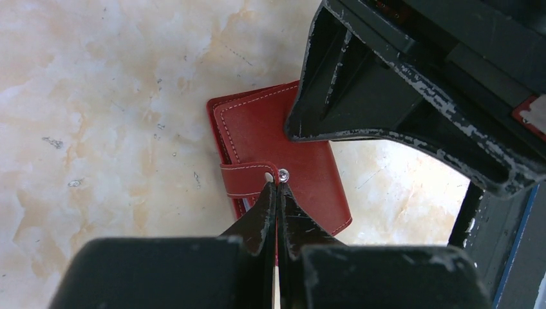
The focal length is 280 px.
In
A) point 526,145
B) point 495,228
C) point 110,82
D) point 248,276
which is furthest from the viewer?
point 495,228

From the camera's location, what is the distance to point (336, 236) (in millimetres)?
217

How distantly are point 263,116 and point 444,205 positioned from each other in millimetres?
194

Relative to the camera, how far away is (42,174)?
0.155m

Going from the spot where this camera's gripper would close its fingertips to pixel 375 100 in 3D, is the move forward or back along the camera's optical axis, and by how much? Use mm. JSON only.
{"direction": "back", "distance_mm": 35}

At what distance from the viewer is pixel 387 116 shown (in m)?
0.109

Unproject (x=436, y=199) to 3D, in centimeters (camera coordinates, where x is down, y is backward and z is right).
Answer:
(4.0, -24.9, 14.3)

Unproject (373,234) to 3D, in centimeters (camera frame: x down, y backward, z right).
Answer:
(6.6, -22.9, 7.9)

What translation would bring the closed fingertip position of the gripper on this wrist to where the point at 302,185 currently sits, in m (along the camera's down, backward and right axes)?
(0.001, -0.031, 0.016)

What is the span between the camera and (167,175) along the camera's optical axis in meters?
0.176

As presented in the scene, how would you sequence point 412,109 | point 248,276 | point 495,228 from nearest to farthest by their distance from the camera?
point 248,276
point 412,109
point 495,228

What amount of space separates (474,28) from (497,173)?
0.132 ft

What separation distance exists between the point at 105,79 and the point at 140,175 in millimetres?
60

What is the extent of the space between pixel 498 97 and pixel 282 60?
14.3 centimetres

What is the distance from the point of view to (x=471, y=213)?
0.265 metres

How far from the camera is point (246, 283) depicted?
43 millimetres

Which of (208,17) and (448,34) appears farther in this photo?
(208,17)

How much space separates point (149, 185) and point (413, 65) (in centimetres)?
15.7

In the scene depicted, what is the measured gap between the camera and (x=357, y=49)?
0.378 ft

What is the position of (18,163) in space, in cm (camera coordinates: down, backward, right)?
(0.5, -15.1, -14.3)

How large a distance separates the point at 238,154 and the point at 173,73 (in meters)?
0.067

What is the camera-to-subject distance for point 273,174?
15.2 centimetres

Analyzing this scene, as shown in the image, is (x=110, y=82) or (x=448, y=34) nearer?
(x=448, y=34)

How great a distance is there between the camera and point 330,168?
0.189m

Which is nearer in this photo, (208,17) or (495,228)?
(208,17)

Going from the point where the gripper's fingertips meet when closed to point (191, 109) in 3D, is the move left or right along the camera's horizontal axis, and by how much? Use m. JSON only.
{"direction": "left", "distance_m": 0.056}

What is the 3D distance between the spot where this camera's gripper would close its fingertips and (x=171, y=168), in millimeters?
74
